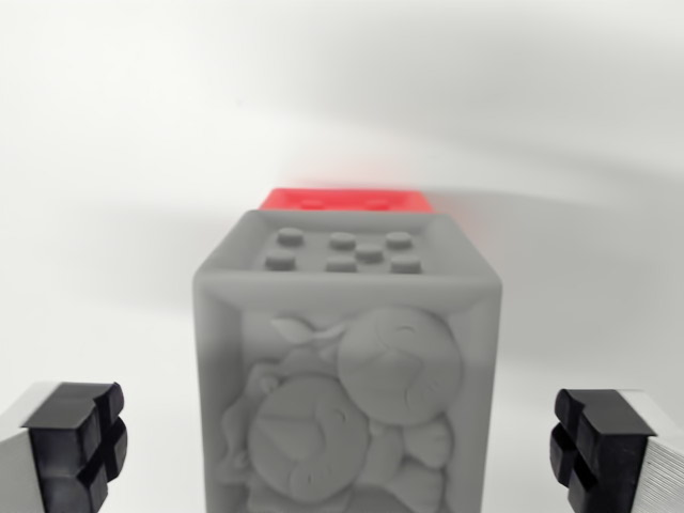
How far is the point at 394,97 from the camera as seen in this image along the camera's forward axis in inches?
7.53

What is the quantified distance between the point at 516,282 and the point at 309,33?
0.119 m

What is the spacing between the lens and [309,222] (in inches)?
5.51

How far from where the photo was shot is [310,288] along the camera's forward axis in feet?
0.321

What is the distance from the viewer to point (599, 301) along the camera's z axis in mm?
212

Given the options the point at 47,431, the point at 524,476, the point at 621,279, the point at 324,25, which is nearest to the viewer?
the point at 47,431

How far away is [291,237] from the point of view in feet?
0.415

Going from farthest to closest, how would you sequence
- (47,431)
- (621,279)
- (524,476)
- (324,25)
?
(524,476)
(621,279)
(324,25)
(47,431)

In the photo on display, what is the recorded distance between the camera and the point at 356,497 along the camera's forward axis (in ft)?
0.352

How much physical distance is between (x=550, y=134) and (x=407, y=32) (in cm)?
6.2

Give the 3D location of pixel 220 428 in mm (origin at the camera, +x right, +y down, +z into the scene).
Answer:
(-24, 32, 102)

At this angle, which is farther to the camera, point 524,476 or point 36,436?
point 524,476

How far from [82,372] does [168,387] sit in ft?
0.115

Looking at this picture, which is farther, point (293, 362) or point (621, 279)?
point (621, 279)

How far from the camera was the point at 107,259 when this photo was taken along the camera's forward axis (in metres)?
0.209

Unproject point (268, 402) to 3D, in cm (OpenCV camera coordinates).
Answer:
(-1.5, 2.7, 10.3)

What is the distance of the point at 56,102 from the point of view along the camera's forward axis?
193 mm

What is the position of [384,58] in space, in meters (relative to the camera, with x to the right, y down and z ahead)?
(0.012, -0.069, 0.188)

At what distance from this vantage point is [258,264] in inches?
4.13

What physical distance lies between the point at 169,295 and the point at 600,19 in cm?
18.4

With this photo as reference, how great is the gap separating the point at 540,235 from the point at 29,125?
0.191 meters

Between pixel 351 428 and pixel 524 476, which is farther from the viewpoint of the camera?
pixel 524 476
